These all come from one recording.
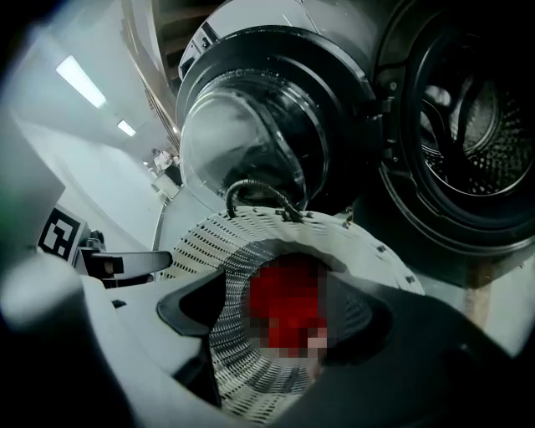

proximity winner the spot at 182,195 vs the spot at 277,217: the spot at 277,217
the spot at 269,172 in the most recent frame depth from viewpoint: 15.7 cm
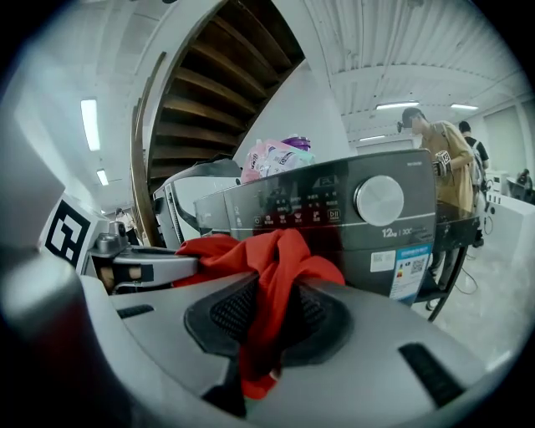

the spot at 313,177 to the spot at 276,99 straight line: 186.9 cm
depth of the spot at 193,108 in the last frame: 91.5 cm
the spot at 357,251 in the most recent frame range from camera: 16.4 cm
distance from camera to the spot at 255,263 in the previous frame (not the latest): 41.2 cm
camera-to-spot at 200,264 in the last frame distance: 12.8 cm
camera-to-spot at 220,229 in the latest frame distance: 31.0 cm
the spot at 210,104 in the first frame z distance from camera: 13.3 cm
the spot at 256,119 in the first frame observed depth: 11.3 cm
